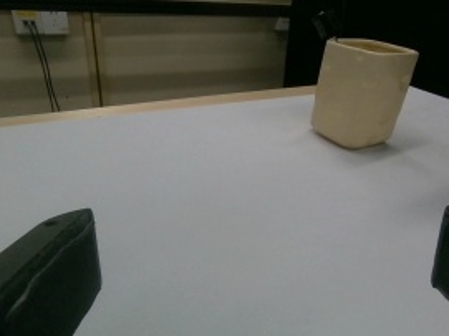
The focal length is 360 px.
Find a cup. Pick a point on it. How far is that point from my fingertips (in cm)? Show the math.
Where the fingertips would meet: at (261, 223), depth ≈ 11.4 cm
Cup: at (368, 67), depth ≈ 36.5 cm
Forward = object depth − fingertip depth = 36.5 − 11.4 = 25.1 cm
Right of the fingertips ≈ 13.1 cm
Down from the fingertips ≈ -14.3 cm
Total distance = √(forward² + right² + down²) = √(25.1² + 13.1² + (-14.3)²) = 31.7 cm
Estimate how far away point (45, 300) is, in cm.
6.6
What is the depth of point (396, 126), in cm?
50.4
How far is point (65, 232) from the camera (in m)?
0.08
